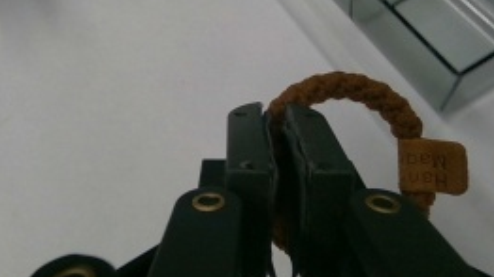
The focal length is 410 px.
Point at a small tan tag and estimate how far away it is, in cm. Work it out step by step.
Pixel: (434, 166)
Edges: (400, 165), (466, 165)
Size in pixels = 466 - 400 = 66 px
Actual size: about 1.3 cm
Depth = focal length * actual size / size in pixels = 410 * 1.3 / 66 = 8.1 cm
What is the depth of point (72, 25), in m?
0.258
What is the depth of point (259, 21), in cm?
22.7
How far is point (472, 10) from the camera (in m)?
0.198
